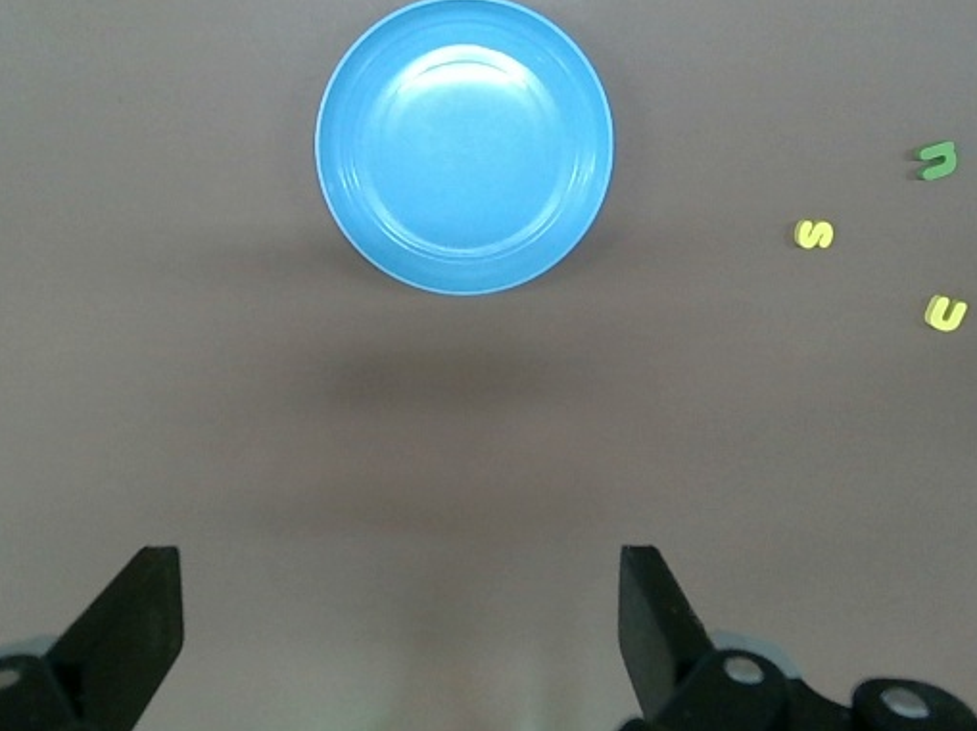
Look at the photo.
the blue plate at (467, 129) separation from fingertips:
38 cm
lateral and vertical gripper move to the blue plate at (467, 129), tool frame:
right by 2 cm, up by 13 cm
